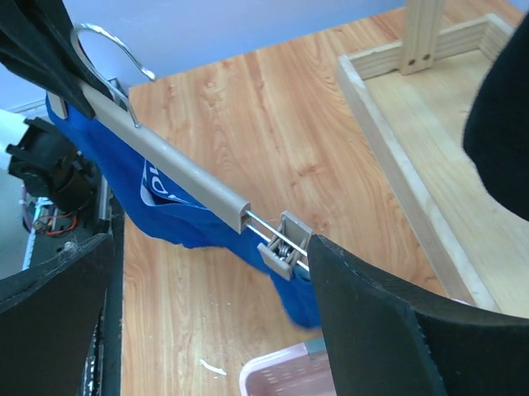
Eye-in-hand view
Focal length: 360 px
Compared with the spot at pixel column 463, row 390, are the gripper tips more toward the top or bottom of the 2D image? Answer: top
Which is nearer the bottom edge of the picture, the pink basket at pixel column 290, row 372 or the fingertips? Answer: the pink basket at pixel column 290, row 372
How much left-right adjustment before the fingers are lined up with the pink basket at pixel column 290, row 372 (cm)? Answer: right by 6.8
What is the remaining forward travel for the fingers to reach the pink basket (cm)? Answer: 0.8
